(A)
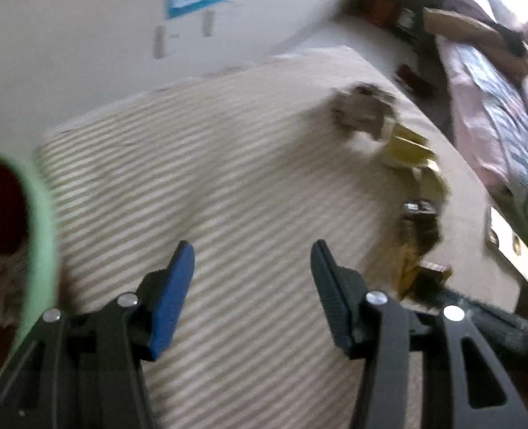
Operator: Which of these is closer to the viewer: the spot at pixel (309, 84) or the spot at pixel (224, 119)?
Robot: the spot at pixel (224, 119)
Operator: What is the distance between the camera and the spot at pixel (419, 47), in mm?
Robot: 1672 mm
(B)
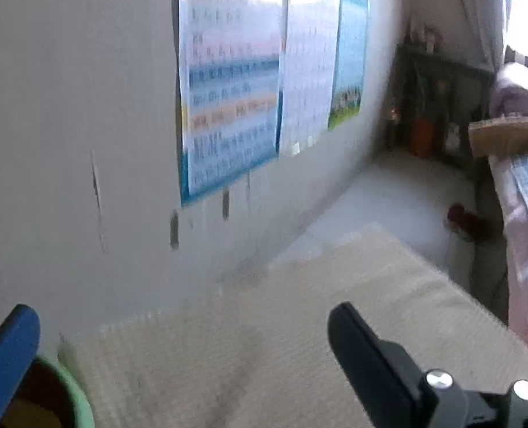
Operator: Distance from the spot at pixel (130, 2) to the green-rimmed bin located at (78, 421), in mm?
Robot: 559 mm
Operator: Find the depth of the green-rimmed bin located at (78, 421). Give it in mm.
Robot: 239 mm
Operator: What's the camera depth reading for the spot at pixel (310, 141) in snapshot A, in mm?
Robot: 301 mm
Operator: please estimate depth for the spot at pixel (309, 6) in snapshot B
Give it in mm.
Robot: 917 mm
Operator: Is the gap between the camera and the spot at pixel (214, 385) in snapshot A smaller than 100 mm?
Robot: no
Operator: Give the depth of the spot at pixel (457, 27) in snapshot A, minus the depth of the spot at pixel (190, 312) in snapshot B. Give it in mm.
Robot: 448 mm
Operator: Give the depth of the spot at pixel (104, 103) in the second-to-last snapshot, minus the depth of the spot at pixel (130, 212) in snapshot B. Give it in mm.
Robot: -139 mm
